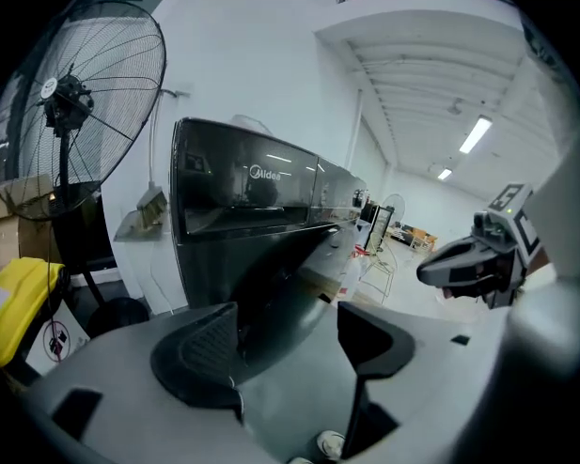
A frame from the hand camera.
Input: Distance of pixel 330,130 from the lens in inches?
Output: 54.0 in.
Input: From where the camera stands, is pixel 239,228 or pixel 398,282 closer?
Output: Pixel 239,228.
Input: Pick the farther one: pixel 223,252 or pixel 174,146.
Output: Pixel 223,252.
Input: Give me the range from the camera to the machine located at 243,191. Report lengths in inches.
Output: 6.5 in.
